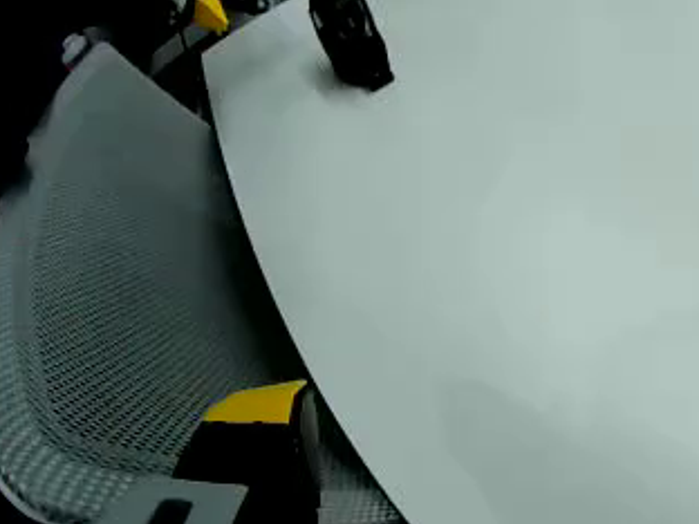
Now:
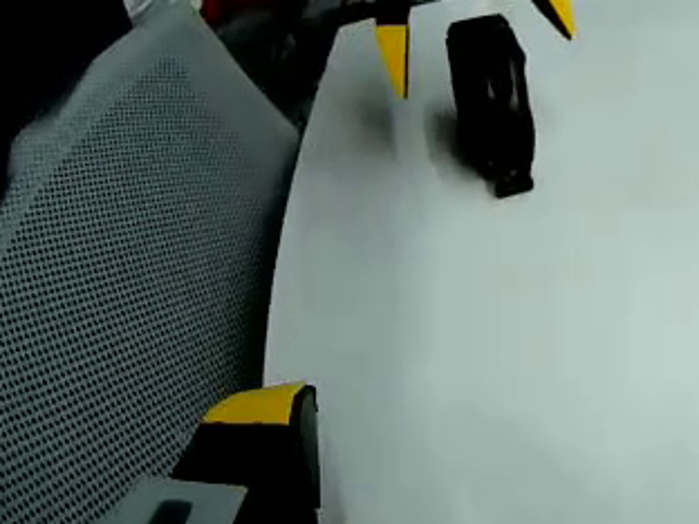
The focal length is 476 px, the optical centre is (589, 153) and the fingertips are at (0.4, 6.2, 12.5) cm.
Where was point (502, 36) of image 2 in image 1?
out of view
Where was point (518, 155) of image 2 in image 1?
[378, 62]
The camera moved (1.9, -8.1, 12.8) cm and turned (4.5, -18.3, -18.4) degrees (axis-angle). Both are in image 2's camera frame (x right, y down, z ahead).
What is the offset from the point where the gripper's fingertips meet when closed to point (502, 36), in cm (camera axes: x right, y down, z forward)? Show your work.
In image 1: out of view, so can't triangulate
Depth by eye ≈ 30.1 cm
Right of the camera ≈ -5.7 cm
Down from the camera ≈ -7.7 cm
From the fingertips = (right, down, depth) - fingertips = (-5.7, -7.7, 30.1) - (0.4, 6.2, 12.5) = (-6.1, -13.9, 17.6) cm
Between the fingers? no
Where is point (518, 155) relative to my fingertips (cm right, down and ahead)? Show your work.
In image 1: (378, 62)
Lens distortion: too large to triangulate
Depth by eye ≈ 29.7 cm
Right of the camera = (x - centre x) * depth / focal length = (518 - 589) * 29.7 / 476 = -4.4 cm
Down from the camera = (y - centre y) * depth / focal length = (155 - 153) * 29.7 / 476 = 0.1 cm
From the fingertips = (right, down, depth) - fingertips = (-4.4, 0.1, 29.7) - (0.4, 6.2, 12.5) = (-4.8, -6.1, 17.2) cm
Between the fingers? no
